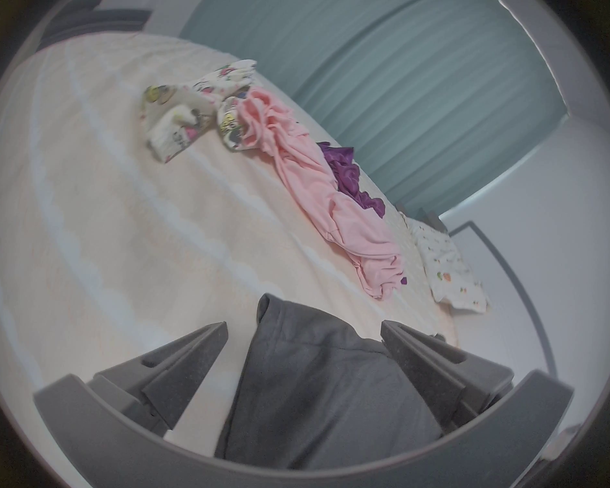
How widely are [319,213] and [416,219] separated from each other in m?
1.60

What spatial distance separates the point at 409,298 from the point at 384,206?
24.7 centimetres

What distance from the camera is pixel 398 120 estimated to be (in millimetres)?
979

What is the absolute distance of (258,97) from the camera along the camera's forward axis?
20.9 centimetres

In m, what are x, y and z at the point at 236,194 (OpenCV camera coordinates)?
(-0.075, -0.054, 0.172)

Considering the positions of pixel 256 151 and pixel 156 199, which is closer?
pixel 156 199

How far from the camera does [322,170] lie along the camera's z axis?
277 millimetres

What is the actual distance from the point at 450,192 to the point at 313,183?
161.3 centimetres

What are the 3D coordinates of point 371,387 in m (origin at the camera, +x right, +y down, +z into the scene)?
(0.075, 0.162, 0.146)

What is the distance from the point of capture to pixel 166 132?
11.5 cm

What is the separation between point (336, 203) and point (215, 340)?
0.22m

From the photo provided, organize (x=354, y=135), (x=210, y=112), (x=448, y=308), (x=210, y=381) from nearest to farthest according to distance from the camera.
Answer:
(x=210, y=381) < (x=210, y=112) < (x=448, y=308) < (x=354, y=135)

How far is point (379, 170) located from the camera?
1262 mm

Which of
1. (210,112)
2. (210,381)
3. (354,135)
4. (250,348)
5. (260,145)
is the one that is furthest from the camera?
(354,135)

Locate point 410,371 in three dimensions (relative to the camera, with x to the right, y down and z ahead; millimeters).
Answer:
(49, 59, 58)

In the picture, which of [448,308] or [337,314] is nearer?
[337,314]

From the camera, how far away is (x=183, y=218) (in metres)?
0.12

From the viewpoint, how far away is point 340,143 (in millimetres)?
1213

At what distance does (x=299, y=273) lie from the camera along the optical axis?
0.18 meters

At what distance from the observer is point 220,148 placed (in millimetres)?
189

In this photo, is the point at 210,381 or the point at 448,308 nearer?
the point at 210,381

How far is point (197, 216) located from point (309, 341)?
0.475 ft

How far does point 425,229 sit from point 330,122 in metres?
1.05
